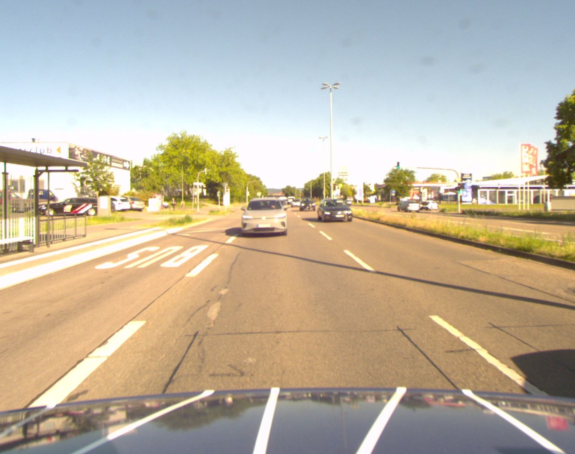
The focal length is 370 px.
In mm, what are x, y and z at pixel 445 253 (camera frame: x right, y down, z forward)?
(4456, 718, 10833)

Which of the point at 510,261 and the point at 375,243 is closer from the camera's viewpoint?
the point at 510,261

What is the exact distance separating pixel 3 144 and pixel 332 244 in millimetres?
34741

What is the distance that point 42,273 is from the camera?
838 cm

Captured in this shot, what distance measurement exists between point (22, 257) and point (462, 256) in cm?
1186

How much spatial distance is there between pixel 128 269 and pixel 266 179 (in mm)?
70275

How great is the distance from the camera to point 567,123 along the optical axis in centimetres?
3274

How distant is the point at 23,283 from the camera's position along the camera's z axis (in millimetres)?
7701

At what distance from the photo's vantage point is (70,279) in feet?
27.1

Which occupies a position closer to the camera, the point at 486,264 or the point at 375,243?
the point at 486,264

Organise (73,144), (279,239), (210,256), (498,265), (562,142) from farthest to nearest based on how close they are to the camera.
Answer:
(73,144)
(562,142)
(279,239)
(210,256)
(498,265)

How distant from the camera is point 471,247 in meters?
11.3

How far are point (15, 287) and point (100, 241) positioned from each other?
6.43m

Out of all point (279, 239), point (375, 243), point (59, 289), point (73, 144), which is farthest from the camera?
point (73, 144)

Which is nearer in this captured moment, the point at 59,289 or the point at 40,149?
the point at 59,289

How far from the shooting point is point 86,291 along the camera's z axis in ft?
23.5

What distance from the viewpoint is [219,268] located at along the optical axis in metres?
9.14

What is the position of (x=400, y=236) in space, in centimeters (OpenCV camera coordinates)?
(454, 32, 1542)

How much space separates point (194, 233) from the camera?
18.4m

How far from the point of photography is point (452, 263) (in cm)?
947

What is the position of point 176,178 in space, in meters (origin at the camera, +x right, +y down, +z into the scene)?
(-23.69, -10.24, 77.06)

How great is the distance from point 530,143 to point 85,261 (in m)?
56.8

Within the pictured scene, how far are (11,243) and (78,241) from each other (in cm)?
407
